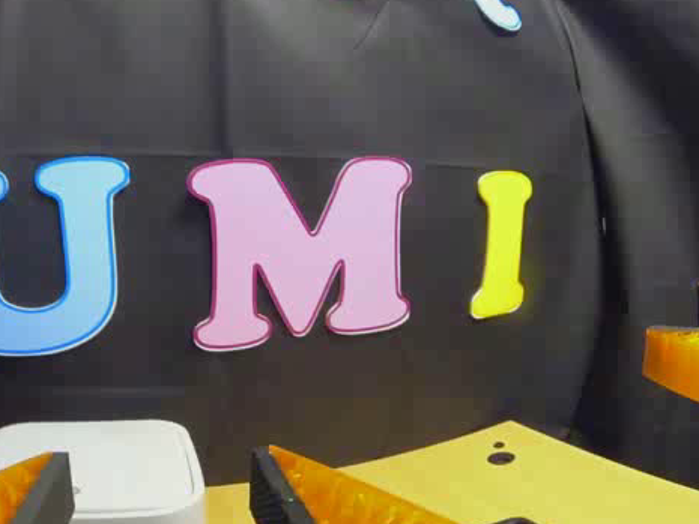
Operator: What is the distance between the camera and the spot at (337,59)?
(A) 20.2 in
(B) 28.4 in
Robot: B
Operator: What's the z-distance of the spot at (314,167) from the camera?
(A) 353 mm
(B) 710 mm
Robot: B
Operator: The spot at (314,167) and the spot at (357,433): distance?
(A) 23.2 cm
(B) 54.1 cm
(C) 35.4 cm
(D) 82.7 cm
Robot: B
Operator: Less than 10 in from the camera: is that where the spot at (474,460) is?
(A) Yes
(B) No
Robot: B
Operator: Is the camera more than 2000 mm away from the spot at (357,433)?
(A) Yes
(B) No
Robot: B
